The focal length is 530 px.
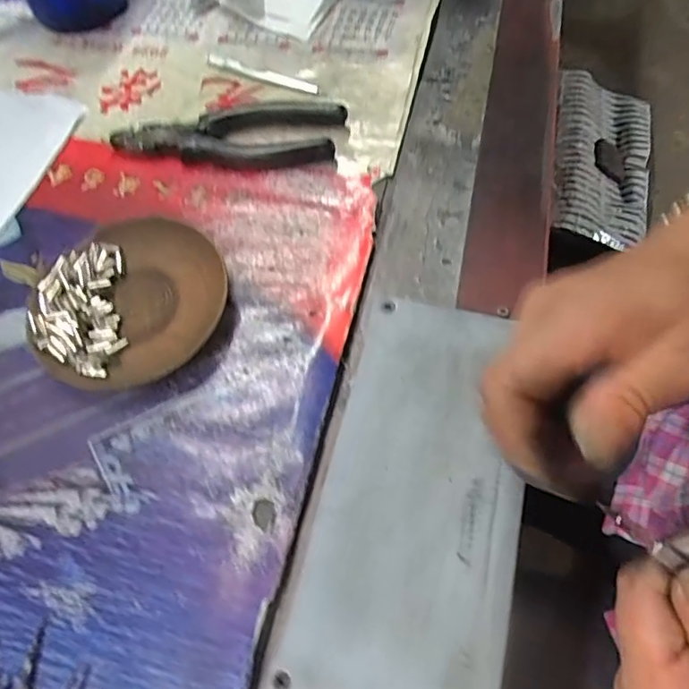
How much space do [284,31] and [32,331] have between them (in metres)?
0.312

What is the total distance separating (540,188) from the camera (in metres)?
0.345

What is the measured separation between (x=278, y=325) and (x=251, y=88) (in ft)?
0.706

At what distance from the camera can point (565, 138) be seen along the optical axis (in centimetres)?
105.5

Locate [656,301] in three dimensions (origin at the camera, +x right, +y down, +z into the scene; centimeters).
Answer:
(10.7, -1.5, 18.1)

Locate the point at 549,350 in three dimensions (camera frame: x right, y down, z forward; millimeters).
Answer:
(72, 2, 185)

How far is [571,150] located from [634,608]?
1.045 meters

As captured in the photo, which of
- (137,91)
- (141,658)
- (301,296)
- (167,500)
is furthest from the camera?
(137,91)

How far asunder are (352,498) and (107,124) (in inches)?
13.32

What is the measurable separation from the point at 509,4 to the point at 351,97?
174 mm

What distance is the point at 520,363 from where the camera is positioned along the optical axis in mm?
187

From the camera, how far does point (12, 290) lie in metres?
0.335

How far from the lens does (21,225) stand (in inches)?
14.17

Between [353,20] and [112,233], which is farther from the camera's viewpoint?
[353,20]

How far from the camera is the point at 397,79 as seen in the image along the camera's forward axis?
1.316 feet

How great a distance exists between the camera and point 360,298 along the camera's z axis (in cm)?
31.7

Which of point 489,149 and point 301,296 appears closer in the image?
point 301,296

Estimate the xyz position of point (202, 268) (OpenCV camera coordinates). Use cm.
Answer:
(-8.6, -4.6, 32.1)

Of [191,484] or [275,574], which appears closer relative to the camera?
[275,574]

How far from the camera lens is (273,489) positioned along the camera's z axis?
0.267 meters

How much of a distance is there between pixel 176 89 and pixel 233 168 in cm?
10.1

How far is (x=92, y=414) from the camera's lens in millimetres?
292

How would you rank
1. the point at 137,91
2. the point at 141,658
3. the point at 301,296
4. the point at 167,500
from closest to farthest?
the point at 141,658, the point at 167,500, the point at 301,296, the point at 137,91
